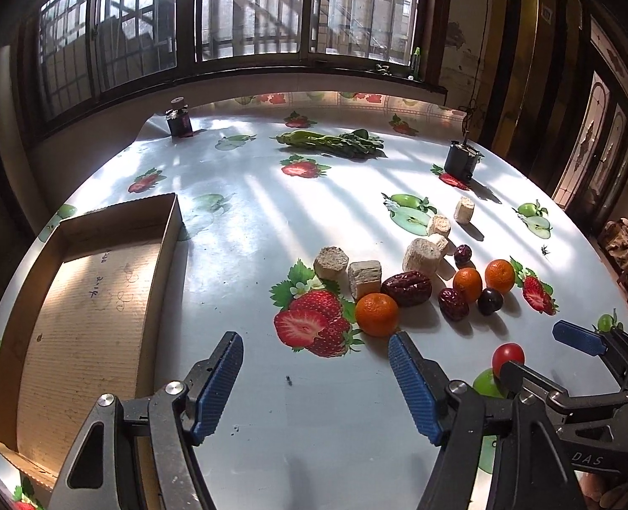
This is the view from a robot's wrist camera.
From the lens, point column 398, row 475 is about 108 mm away.
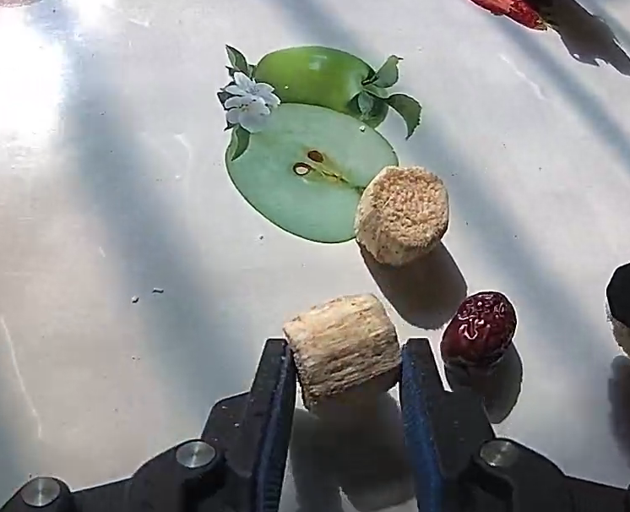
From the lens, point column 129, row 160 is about 157 mm away.
